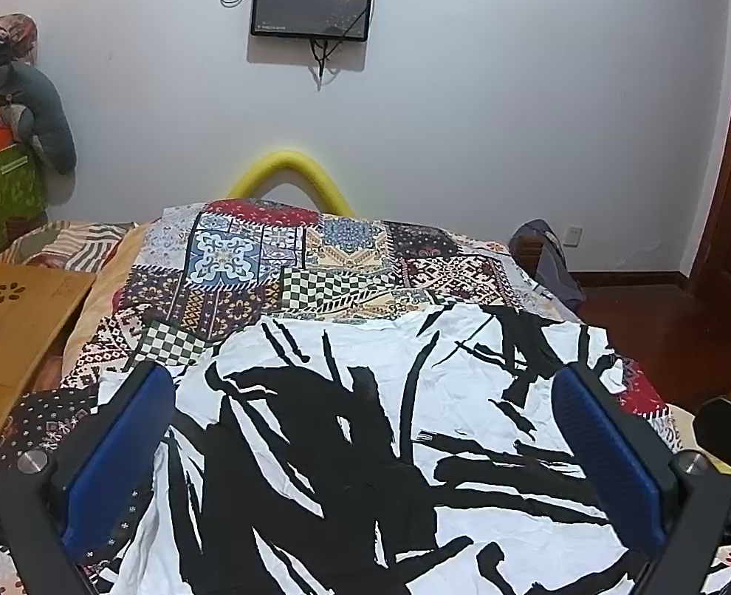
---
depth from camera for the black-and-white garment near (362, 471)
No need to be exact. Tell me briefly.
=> Estimated at 365 millimetres.
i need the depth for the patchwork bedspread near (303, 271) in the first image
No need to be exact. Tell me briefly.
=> Maybe 779 millimetres.
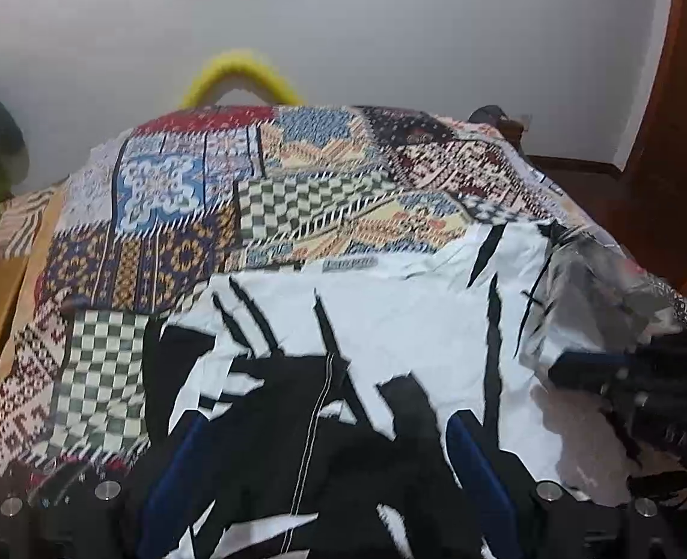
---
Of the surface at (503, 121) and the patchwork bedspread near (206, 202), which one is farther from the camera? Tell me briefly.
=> Farther: the surface at (503, 121)
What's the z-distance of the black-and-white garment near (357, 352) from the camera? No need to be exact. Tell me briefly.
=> 231 millimetres from the camera.
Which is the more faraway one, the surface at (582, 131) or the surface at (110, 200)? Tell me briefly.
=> The surface at (582, 131) lies farther out.
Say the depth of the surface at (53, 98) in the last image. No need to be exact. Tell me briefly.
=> Close to 908 millimetres.
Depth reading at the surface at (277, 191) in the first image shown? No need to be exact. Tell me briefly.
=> Roughly 1635 millimetres from the viewpoint.
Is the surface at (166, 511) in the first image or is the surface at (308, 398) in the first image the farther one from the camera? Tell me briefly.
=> The surface at (308, 398) in the first image sits farther back.
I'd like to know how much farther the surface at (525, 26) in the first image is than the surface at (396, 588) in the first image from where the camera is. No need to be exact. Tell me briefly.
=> Depth difference is 1199 millimetres.
